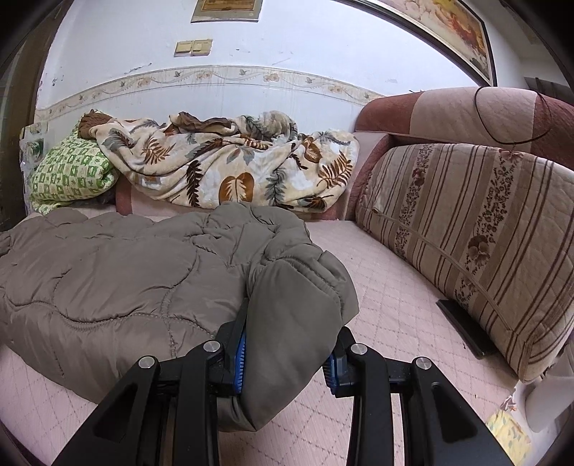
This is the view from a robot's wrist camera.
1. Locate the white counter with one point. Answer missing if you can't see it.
missing
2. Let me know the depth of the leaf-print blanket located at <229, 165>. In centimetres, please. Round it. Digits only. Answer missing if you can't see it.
64
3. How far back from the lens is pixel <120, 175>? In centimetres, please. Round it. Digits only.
59
